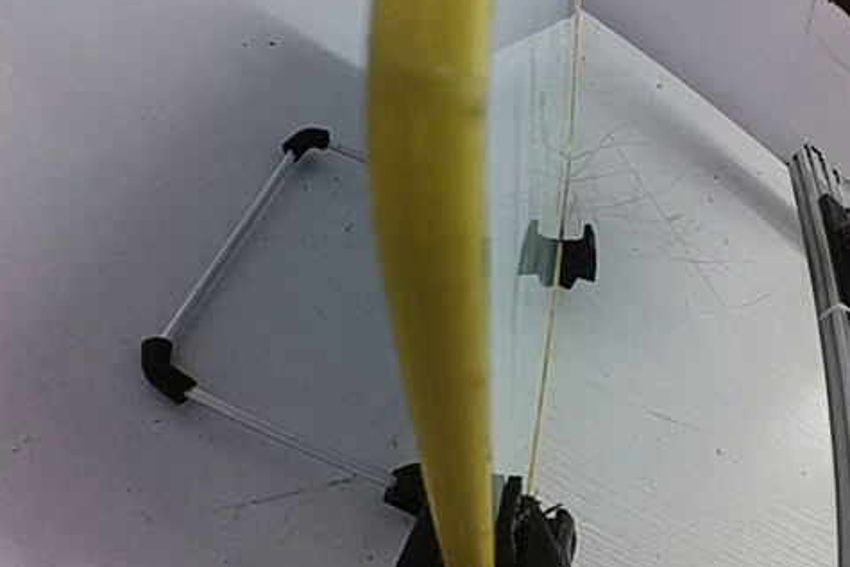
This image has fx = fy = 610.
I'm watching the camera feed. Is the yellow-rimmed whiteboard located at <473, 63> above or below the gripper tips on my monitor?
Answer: above
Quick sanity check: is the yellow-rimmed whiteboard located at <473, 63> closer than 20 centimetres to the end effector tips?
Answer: yes
